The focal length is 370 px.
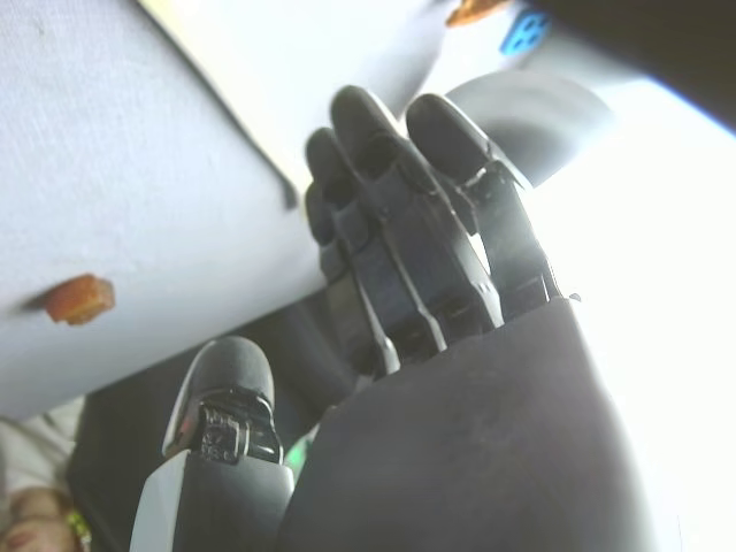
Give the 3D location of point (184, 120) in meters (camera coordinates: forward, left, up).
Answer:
(0.228, 0.126, 0.102)

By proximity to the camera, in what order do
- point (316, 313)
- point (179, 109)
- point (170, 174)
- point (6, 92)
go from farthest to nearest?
point (316, 313) → point (170, 174) → point (179, 109) → point (6, 92)

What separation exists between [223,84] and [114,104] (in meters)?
0.056

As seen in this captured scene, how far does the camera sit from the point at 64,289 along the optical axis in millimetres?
301

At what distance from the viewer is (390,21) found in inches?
9.68

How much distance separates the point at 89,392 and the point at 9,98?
614 millimetres

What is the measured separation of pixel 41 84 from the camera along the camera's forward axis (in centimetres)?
16.2

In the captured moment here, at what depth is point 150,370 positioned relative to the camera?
0.701 metres

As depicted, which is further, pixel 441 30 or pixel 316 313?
pixel 316 313

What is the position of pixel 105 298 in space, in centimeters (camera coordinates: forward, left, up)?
(31.6, 24.3, -1.0)

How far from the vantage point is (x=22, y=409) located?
50.1 cm

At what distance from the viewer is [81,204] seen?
24.0cm

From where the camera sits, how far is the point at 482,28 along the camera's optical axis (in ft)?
1.019

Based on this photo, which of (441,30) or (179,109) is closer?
(179,109)

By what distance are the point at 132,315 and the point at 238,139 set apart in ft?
0.971

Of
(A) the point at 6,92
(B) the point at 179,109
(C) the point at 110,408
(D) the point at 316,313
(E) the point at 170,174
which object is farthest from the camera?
(D) the point at 316,313

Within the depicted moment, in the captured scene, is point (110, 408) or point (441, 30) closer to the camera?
point (441, 30)

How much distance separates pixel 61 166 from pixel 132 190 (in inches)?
2.03

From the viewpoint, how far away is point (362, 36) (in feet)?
0.804

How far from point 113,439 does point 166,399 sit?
0.099 meters

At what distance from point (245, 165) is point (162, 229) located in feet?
0.306

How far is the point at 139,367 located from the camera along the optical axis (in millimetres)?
657

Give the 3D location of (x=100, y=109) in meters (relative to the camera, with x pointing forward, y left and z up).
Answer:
(0.190, 0.150, 0.092)
